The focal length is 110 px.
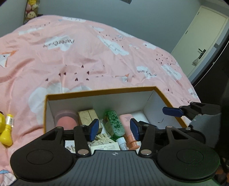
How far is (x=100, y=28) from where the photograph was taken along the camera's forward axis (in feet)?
2.72

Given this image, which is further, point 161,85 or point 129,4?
point 129,4

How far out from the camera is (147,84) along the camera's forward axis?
514 millimetres

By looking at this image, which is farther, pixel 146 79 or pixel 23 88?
pixel 146 79

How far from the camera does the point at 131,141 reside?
0.829ft

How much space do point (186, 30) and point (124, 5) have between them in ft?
5.19

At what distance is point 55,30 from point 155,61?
2.526 ft

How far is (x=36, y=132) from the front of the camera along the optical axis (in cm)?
19.6

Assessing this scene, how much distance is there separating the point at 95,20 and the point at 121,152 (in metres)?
2.06

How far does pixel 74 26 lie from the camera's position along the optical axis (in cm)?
49.8

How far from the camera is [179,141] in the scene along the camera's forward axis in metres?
0.06

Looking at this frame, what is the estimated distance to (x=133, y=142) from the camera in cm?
25.3

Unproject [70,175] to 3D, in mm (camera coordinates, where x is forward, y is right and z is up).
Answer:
(39, -23, -40)

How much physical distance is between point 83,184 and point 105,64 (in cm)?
47.1

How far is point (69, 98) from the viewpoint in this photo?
21.3cm

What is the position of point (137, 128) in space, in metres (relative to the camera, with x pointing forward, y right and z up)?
(0.110, 0.024, -0.035)

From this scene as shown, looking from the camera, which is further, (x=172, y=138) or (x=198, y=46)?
(x=198, y=46)
